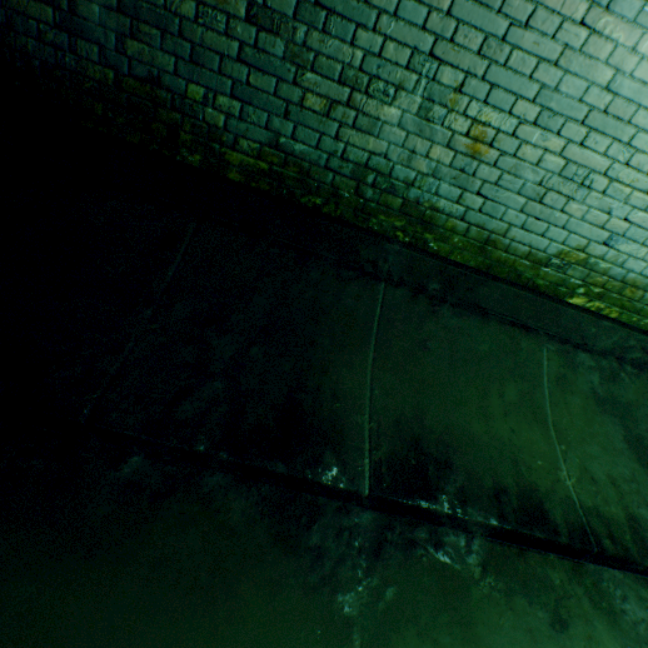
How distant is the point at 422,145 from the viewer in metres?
2.27

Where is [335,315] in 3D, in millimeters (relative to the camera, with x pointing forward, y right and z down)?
(2476, 78, -59)

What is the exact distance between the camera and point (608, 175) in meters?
2.31

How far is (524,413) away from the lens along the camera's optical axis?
256 cm

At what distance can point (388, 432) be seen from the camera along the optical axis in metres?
2.15

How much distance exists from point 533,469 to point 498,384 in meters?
0.53

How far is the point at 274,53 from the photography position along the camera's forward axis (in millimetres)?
2038

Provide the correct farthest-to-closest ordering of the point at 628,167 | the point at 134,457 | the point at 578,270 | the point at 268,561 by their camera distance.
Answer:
the point at 578,270, the point at 628,167, the point at 134,457, the point at 268,561

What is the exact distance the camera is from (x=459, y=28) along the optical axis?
1.91 metres

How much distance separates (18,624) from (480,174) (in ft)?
9.26

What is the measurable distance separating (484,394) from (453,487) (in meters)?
0.72

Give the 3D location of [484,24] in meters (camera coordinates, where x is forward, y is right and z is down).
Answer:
(1.89, 0.80, -1.49)

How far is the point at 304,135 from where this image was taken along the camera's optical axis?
7.50 ft

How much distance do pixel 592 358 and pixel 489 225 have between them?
50.7 inches

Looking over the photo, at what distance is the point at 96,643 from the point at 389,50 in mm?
2711

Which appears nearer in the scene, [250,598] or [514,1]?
[250,598]

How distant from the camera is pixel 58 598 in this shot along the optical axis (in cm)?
135

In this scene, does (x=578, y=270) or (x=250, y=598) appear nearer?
(x=250, y=598)

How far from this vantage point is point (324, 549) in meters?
1.75

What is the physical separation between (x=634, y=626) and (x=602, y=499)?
572 millimetres

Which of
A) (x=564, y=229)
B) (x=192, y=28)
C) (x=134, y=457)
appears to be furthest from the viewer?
(x=564, y=229)

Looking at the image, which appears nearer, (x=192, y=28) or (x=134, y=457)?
(x=134, y=457)

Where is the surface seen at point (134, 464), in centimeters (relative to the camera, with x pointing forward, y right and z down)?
(174, -80, 59)
